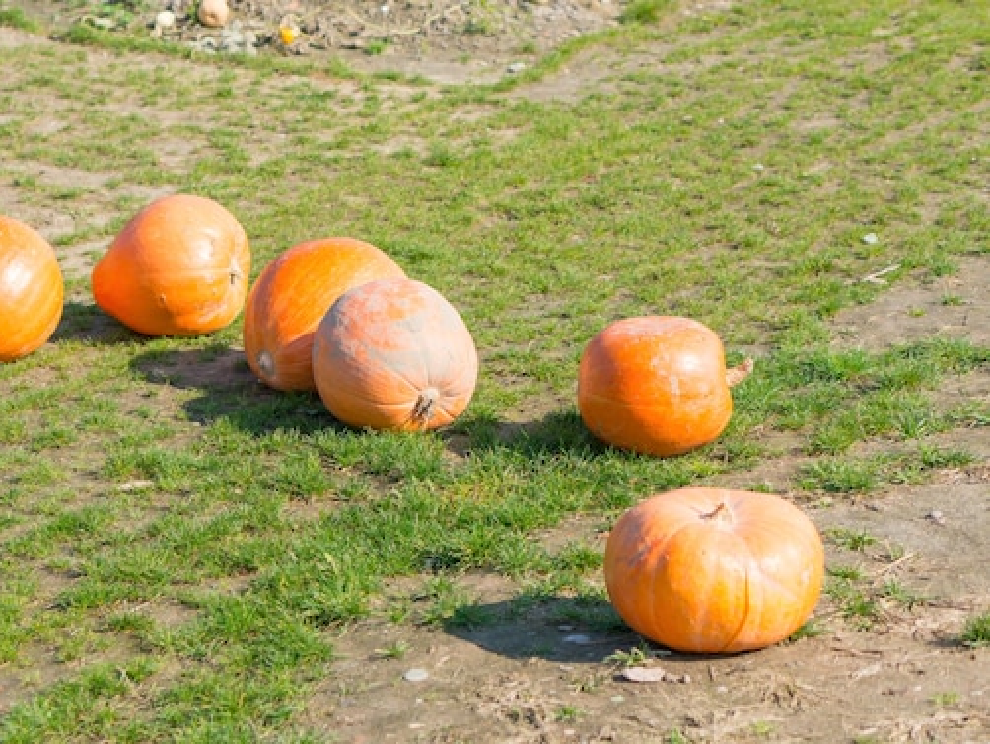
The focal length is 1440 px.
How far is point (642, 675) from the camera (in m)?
4.63
